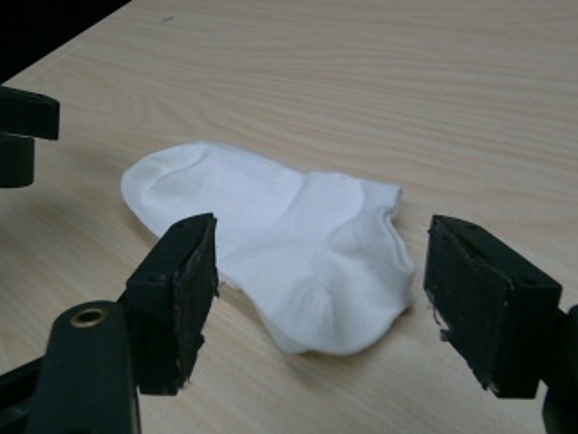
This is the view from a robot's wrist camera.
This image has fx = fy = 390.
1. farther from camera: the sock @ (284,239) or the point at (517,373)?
the sock @ (284,239)
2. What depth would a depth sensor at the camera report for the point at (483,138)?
22.5 cm
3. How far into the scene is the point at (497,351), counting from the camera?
6.8 cm
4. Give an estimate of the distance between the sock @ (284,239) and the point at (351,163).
7.1 cm
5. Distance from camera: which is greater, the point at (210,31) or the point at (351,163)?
the point at (210,31)
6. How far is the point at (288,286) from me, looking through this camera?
17.5 cm
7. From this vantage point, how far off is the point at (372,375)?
15.7 cm
